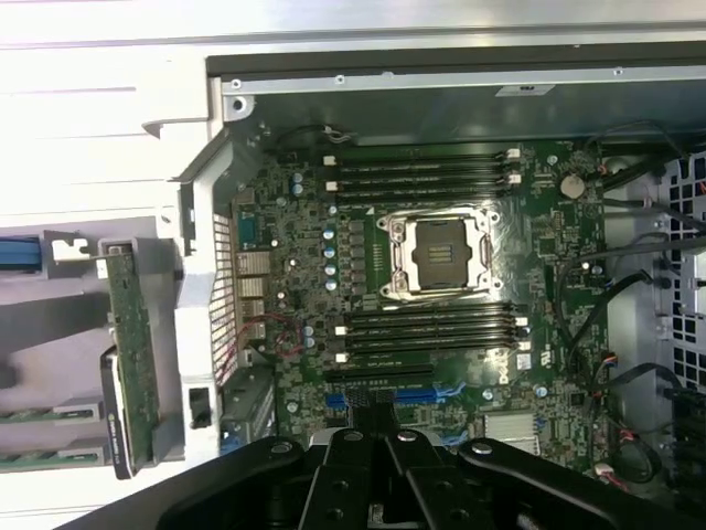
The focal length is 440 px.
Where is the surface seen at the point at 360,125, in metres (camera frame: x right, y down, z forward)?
(0.006, -0.099, 0.297)

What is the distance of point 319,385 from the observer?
1.188 ft

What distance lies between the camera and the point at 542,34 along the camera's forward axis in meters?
0.373

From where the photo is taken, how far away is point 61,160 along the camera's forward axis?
36.9 centimetres

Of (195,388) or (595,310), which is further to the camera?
(595,310)

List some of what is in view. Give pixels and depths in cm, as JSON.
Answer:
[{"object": "motherboard", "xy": [332, 244], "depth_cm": 35.8}]

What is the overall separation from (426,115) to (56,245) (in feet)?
0.778

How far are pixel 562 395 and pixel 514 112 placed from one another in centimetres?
23.8

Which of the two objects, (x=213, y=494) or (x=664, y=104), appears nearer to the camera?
(x=213, y=494)

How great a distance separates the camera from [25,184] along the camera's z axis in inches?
14.51

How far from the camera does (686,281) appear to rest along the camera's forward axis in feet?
1.116

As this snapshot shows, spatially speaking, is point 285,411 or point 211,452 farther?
point 285,411

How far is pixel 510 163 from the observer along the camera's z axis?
0.348 meters

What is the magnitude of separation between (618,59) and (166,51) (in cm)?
34.2

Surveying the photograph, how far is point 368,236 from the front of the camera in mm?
359

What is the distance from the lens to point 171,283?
1.215 ft

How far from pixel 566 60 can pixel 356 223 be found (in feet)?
0.617

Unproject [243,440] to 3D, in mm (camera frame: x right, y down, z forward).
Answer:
(-63, 98, 251)
